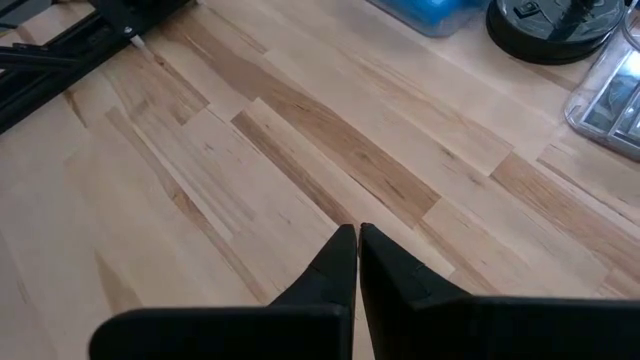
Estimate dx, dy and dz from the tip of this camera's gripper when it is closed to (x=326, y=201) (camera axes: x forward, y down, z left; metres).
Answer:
(0.208, 0.003, 0.010)

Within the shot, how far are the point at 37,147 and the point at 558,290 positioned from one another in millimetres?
577

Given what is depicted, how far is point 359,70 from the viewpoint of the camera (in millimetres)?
379

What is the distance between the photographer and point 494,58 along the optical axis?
0.361 meters

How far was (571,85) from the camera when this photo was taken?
1.095 ft

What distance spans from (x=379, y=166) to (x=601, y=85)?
24.1cm

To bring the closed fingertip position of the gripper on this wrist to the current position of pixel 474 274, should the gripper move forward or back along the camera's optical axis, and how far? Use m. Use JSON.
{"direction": "forward", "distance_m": 0.164}

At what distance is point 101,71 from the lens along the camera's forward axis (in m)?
0.435

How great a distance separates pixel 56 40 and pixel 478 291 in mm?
592

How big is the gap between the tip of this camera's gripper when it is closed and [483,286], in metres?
0.212

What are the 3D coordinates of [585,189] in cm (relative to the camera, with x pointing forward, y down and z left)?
(28.9, 0.9, -23.5)

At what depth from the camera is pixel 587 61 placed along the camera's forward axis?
0.343 m

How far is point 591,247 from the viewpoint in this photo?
0.884ft

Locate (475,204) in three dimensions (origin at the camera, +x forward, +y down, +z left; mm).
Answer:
(297, 23, -138)

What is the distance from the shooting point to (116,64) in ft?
1.433

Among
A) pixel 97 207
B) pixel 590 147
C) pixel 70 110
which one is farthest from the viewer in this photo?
pixel 70 110

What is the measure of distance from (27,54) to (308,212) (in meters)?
0.393

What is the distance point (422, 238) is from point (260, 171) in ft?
0.574

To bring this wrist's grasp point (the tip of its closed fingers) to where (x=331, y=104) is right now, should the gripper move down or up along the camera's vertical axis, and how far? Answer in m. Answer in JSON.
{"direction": "up", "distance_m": 0.103}

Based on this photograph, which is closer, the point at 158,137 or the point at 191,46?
the point at 158,137

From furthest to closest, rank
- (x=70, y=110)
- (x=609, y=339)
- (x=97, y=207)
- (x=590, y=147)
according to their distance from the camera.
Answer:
(x=70, y=110) > (x=97, y=207) > (x=590, y=147) > (x=609, y=339)

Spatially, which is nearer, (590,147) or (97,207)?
(590,147)

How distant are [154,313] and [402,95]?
355 mm

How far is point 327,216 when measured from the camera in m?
0.311

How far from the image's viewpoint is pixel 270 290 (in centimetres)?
29.0

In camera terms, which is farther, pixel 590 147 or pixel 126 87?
pixel 126 87

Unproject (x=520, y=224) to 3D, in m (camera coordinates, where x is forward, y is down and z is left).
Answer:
(0.284, 0.040, -0.172)
